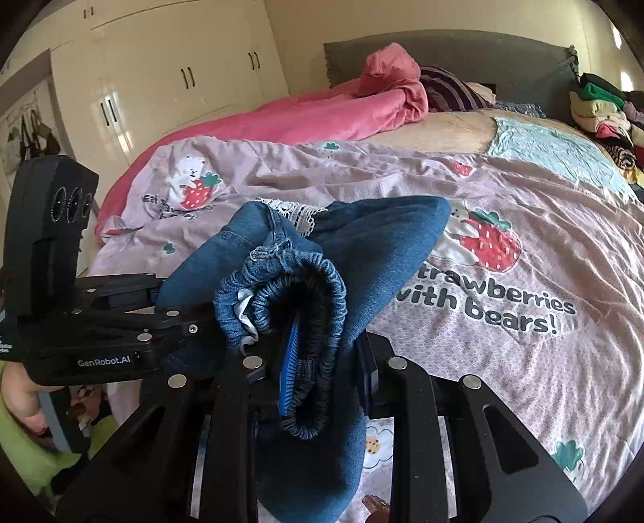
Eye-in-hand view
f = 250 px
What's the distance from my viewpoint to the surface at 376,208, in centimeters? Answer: approximately 15.5 centimeters
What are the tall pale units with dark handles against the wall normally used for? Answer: They are cupboards, normally used for storing clothes and other household things.
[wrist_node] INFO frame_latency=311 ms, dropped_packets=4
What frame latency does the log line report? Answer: 311 ms
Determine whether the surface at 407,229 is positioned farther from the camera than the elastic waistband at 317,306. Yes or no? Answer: yes
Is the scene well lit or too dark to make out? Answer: Well lit.
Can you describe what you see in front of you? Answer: My black gripper is around a bunched-up piece of blue denim clothing on a bed with a strawberry-and-bear print cover, with folded clothes stacked at the far right and pale cupboards at the left.
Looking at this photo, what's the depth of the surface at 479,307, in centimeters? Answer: approximately 18.8 centimeters
